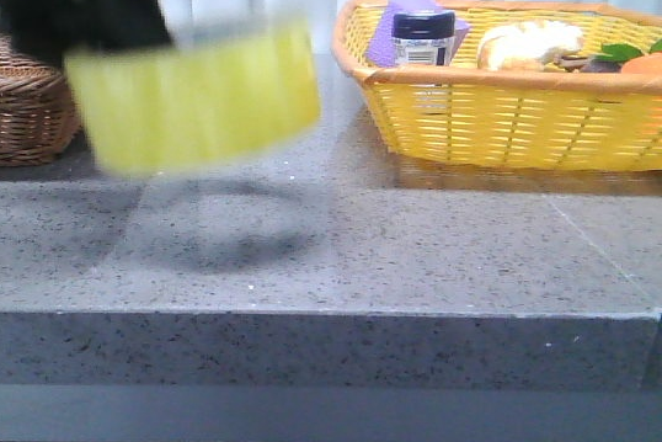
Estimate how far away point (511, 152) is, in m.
0.361
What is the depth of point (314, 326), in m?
0.253
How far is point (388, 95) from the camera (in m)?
0.343
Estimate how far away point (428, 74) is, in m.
0.327
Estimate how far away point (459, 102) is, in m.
0.341
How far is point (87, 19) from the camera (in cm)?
24.2
